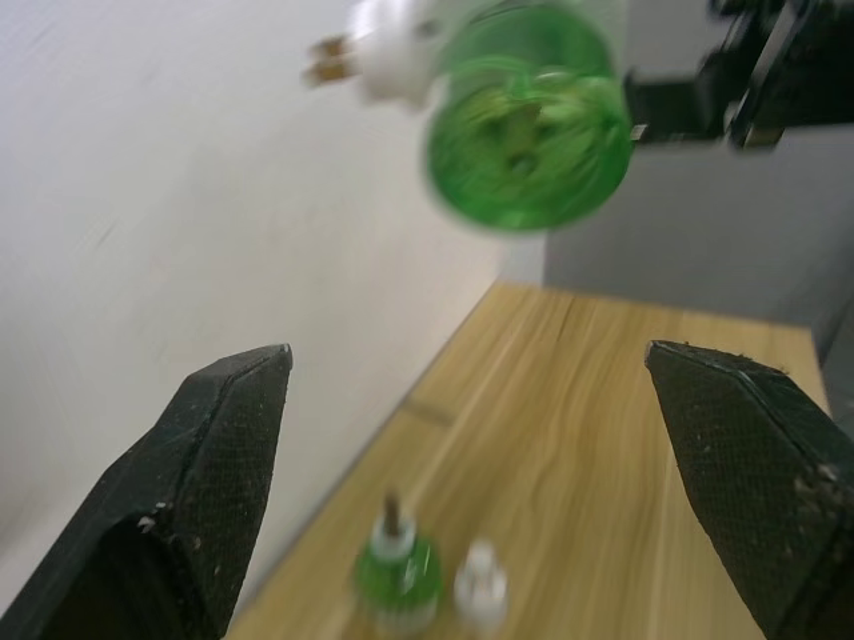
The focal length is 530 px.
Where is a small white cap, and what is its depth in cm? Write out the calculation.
Position in the image: (479, 584)
Opposite edges: (454, 585), (507, 585)
Span in pixels = 507 - 454 = 53 px
Physical span ≈ 2.9 cm
Distance = focal length × physical span / span in pixels = 530 × 2.9 / 53 = 29.0 cm
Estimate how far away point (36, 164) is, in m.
0.157
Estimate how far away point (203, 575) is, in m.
0.063
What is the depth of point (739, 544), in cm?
7.2
